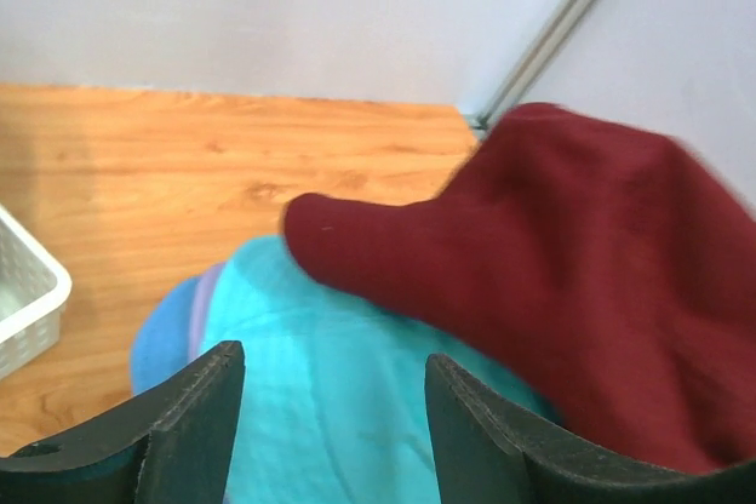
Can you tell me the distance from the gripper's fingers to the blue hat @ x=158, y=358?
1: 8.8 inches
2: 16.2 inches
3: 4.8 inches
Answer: 3
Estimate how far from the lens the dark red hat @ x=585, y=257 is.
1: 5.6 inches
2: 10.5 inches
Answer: 1
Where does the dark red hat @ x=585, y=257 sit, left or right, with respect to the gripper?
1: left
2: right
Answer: 2
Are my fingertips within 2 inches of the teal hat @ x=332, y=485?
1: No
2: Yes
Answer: 1
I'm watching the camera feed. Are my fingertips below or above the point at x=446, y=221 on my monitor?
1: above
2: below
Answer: 2
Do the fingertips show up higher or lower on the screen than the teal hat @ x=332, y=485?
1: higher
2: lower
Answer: 1
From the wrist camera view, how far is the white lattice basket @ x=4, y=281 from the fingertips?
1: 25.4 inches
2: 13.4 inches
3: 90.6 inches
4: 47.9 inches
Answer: 2
